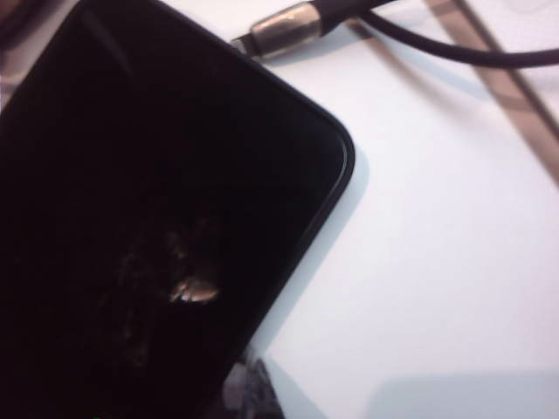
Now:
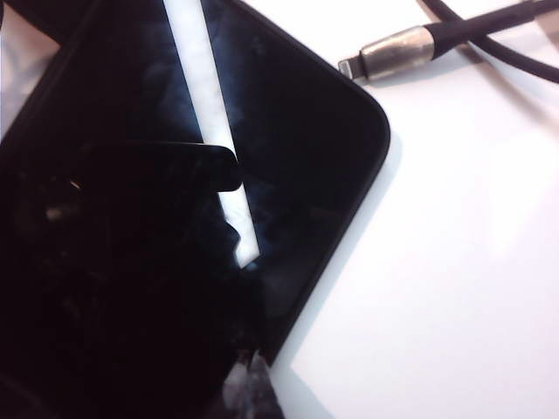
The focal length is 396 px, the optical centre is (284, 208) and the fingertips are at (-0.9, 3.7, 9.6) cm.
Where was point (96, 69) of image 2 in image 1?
out of view
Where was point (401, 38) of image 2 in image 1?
[289, 15]
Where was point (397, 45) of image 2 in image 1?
[286, 22]
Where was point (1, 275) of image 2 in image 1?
out of view
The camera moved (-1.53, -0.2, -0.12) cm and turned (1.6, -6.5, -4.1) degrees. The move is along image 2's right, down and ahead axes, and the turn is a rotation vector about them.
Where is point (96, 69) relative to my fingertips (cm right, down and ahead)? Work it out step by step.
Match in image 1: out of view, so can't triangulate
Estimated depth ~ 11.7 cm
Right of the camera = (x - centre x) * depth / focal length = (96 - 284) * 11.7 / 396 = -5.6 cm
Down from the camera = (y - centre y) * depth / focal length = (69 - 208) * 11.7 / 396 = -4.1 cm
From the fingertips = (right, down, depth) - fingertips = (-5.6, -4.1, 11.7) - (-0.9, 3.7, 9.6) = (-4.7, -7.8, 2.1) cm
Is that point where the fingertips would close? no
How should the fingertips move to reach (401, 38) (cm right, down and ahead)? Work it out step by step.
Match in image 1: (289, 15)
Lens distortion: small
Without the rotation = (289, 15) rotated by (-1.6, 6.5, 4.1) degrees = (347, 29)
Disparity in x = 347 - 401 = -54 px
Pixels from centre = 347 - 284 = 63 px
Depth = (focal length * move right - pixels from centre * move ahead) / disparity = (396 * (-1.53) - 63 * (-0.12)) / (-54) = (-605.88 - (-7.56)) / (-54) = -598.32 / (-54) = 11.1 cm
Right of the camera = (x - centre x) * depth / focal length = (401 - 284) * 11.1 / 396 = 3.3 cm
Down from the camera = (y - centre y) * depth / focal length = (38 - 208) * 11.1 / 396 = -4.8 cm
From the fingertips = (right, down, depth) - fingertips = (3.3, -4.8, 11.1) - (-0.9, 3.7, 9.6) = (4.2, -8.5, 1.5) cm
Is that point where the fingertips would close? no
